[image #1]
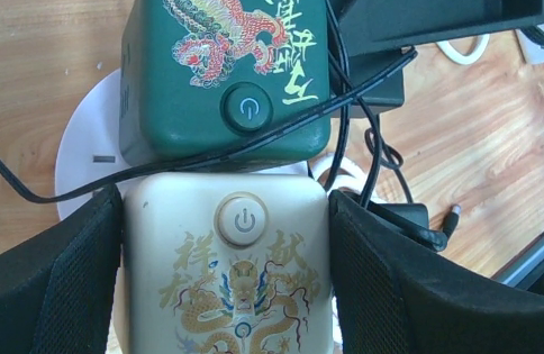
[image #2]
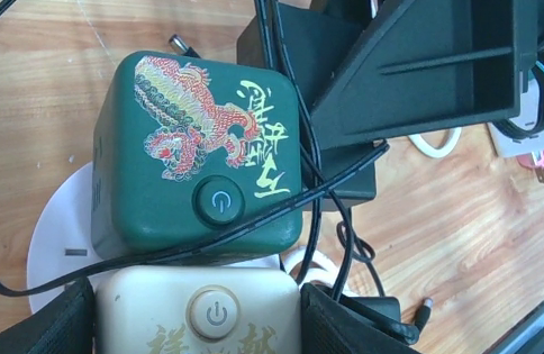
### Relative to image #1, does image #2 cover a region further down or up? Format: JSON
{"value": "up"}

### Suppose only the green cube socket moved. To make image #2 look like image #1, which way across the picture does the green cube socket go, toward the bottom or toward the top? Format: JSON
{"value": "toward the top"}

